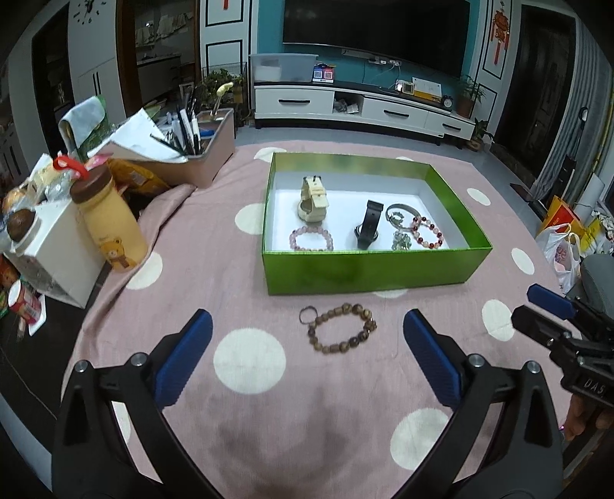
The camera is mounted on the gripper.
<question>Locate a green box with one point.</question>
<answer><368, 269></answer>
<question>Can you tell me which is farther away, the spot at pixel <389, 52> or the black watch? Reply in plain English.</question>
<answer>The spot at pixel <389, 52> is more distant.</answer>
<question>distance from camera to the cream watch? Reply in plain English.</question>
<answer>That's 29.5 cm.</answer>
